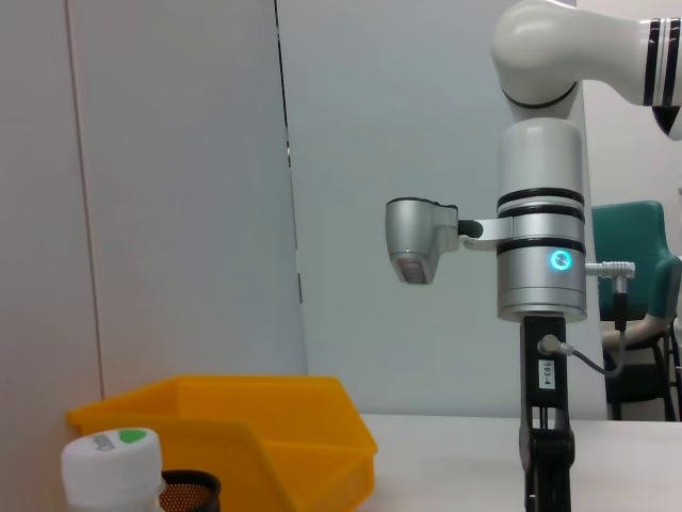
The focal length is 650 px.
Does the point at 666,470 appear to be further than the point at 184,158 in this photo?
No

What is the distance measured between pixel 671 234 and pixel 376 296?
181.1 cm

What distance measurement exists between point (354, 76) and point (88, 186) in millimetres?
439

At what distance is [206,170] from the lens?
74.3cm

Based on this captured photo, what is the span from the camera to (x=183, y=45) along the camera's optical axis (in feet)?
2.36

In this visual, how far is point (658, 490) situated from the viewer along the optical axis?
56.8cm

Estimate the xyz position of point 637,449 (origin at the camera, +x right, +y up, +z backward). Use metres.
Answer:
(0.311, -0.196, -0.671)

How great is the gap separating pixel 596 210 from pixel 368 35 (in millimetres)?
1173

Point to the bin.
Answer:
[257, 428]

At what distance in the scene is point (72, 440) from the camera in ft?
1.77

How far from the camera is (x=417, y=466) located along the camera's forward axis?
682 mm

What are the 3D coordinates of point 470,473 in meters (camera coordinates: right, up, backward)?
(0.136, -0.214, -0.650)

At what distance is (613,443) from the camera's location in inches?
27.42

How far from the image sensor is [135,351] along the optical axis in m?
0.62

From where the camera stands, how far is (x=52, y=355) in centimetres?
52.8

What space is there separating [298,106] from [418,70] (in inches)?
6.92

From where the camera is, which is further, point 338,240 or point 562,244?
point 338,240

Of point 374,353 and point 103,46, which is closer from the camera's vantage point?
point 103,46
